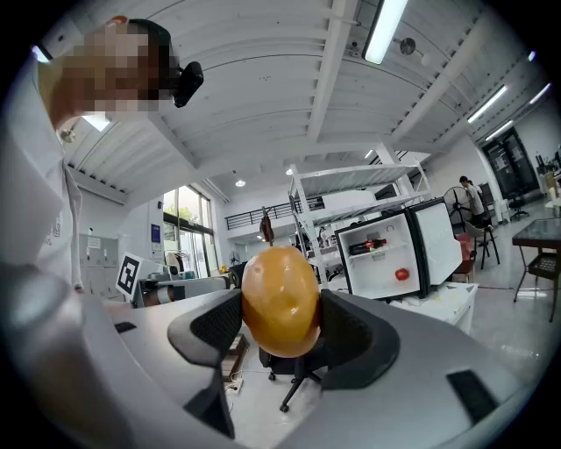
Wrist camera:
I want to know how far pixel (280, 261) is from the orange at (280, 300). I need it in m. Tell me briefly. About 0.03 metres.
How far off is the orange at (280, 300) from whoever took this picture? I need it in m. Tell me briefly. Maybe 0.08 metres.
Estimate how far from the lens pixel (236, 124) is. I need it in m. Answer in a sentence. I'd estimate 1.46 metres.
